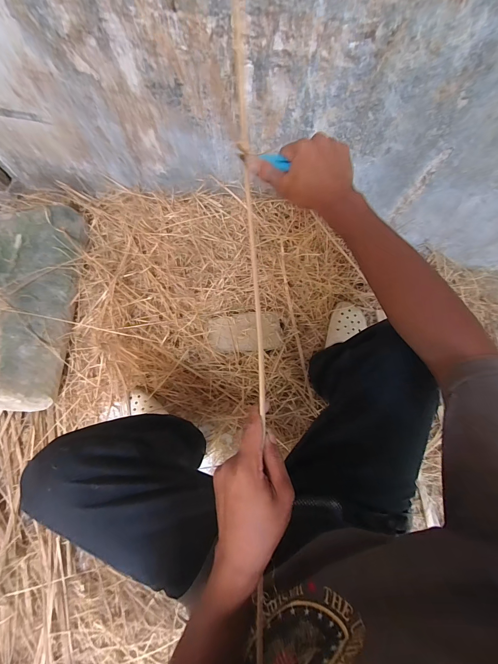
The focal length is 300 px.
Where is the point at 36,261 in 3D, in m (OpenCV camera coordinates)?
(-0.610, -0.203, 0.860)

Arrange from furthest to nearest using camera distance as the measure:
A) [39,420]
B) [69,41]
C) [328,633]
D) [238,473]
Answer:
[39,420] > [69,41] > [328,633] > [238,473]

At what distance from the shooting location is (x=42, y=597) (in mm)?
750

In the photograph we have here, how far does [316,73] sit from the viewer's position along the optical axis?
21.29 inches

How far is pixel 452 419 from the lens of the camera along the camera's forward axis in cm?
30.2

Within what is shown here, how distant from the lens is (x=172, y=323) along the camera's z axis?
854 mm

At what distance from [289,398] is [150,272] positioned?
55.0cm

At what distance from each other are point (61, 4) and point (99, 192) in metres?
0.52

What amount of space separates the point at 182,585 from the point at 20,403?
2.040 feet

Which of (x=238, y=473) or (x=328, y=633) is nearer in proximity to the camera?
(x=238, y=473)

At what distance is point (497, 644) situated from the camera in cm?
20.2

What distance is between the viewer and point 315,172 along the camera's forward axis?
0.38 m

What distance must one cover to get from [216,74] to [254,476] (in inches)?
27.60

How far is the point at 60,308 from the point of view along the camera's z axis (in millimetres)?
853

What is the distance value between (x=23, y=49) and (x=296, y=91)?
563 millimetres

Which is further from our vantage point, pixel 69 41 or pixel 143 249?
pixel 143 249

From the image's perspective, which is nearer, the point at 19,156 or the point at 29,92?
the point at 29,92

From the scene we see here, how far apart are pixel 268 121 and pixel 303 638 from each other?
85.6 centimetres

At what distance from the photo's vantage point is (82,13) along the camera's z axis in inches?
20.83

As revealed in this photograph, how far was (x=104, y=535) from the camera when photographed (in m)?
0.41

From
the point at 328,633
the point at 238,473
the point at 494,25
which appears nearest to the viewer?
the point at 238,473

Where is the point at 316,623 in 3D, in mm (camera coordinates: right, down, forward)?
(76, 329, 338)

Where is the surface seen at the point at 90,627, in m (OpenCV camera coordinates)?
(-0.382, 0.712, 0.722)
